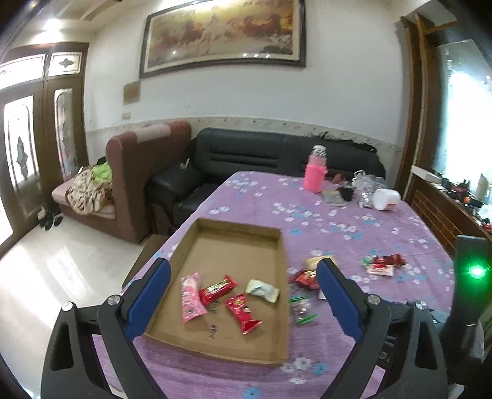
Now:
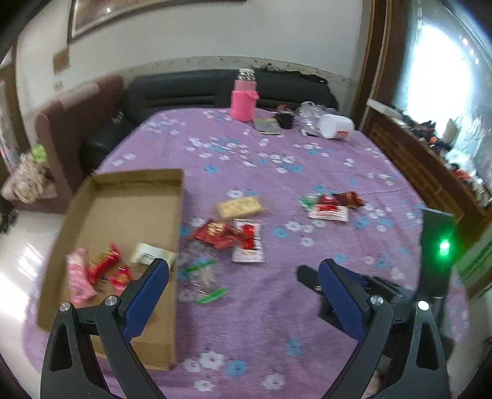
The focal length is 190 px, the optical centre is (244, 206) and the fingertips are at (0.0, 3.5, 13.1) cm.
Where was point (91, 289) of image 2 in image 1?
[203, 309]
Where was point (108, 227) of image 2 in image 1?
[214, 263]
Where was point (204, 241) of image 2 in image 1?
[301, 283]
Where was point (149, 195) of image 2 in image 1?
[249, 244]
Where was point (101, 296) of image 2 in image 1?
[213, 315]
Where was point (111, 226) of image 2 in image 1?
[217, 263]
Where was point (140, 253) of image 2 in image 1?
[254, 286]
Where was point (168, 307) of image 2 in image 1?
[278, 326]
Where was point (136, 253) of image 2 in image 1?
[251, 286]
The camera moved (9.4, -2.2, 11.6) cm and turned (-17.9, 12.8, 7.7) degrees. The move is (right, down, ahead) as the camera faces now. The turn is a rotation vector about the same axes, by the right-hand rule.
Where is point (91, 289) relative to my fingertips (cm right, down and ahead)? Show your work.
Same point in image 1: (203, 309)
Lens distortion: too large to triangulate
Depth ≈ 16.8 cm
Right of the camera ≈ -19.9 cm
Down from the camera ≈ 10.9 cm
Offset = (right, down, depth) - fingertips = (-19.9, 10.9, 16.8) - (0.0, 3.5, 13.1) = (-19.9, 7.4, 3.7) cm
Between the fingers? no
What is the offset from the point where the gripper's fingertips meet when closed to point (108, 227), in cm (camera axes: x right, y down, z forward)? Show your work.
Same point in image 1: (214, 263)
Lens distortion: too large to triangulate
Depth ≈ 25.4 cm
Right of the camera ≈ -22.5 cm
Down from the camera ≈ 3.5 cm
Offset = (right, down, depth) - fingertips = (-22.5, 3.5, 25.4) - (0.0, 3.5, 13.1) = (-22.5, 0.0, 12.3) cm
Between the fingers? no
